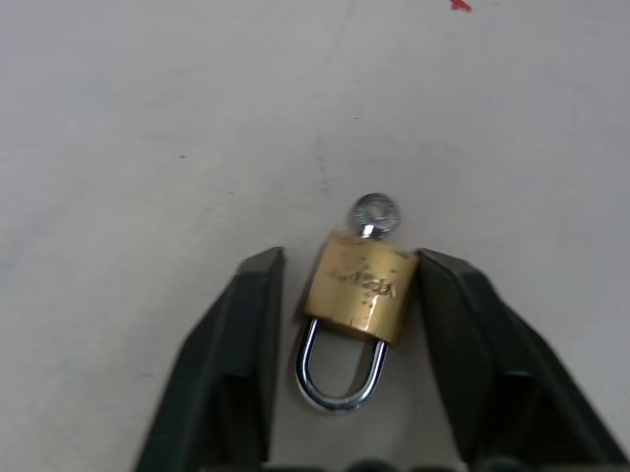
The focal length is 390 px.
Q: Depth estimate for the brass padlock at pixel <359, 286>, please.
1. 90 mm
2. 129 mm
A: 1
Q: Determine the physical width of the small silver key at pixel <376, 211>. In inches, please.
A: 0.5 in
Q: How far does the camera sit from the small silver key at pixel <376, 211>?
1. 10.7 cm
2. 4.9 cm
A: 1
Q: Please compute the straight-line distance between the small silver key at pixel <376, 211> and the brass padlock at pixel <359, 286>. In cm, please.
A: 2.6 cm
